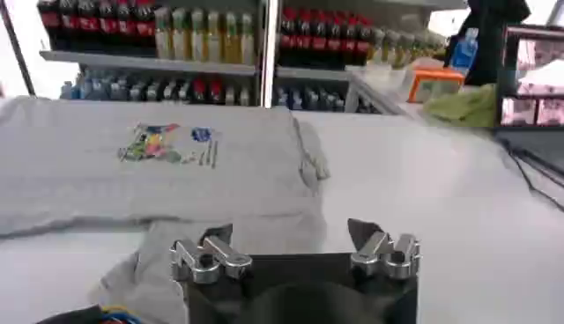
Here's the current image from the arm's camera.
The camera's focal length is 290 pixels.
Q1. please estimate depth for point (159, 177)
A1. 0.40 m

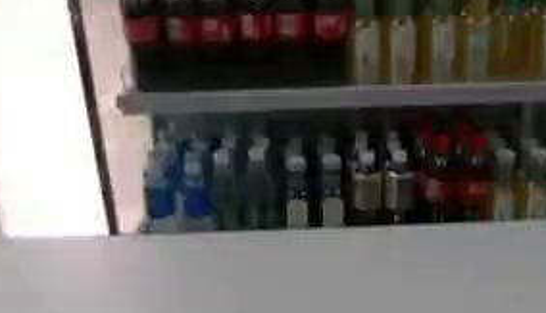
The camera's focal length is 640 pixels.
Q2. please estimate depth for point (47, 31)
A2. 1.93 m

